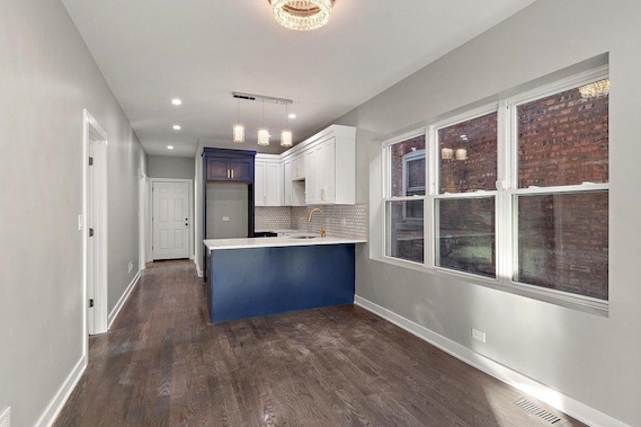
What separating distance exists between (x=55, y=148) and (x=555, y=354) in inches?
136

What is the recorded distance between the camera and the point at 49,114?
2.09 m

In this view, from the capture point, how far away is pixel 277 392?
2433mm

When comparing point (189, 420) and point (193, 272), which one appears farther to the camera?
point (193, 272)

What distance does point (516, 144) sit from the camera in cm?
259

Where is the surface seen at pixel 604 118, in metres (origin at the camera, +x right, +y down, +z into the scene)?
(1.76, -0.59, 2.03)

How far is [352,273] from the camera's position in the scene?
4.69m

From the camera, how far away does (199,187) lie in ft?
22.1

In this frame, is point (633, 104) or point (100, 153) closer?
point (633, 104)

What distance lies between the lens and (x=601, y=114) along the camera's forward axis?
2046 mm

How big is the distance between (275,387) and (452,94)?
9.07 feet

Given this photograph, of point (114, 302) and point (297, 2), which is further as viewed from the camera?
point (114, 302)

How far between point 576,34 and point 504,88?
1.73 ft

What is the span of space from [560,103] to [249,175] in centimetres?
521

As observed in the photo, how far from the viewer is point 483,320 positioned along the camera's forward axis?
8.78 ft

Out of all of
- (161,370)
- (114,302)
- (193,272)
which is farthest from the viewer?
(193,272)

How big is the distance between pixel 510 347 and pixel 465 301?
49 cm

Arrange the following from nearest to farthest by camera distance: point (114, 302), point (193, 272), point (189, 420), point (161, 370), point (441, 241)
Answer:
point (189, 420), point (161, 370), point (441, 241), point (114, 302), point (193, 272)

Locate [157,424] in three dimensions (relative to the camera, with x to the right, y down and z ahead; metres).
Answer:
(-0.97, 1.25, 2.09)

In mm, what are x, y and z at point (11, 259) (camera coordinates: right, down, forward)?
(-1457, 217, 1662)

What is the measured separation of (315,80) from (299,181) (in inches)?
113

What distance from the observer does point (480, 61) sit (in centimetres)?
263

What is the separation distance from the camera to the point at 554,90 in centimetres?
229
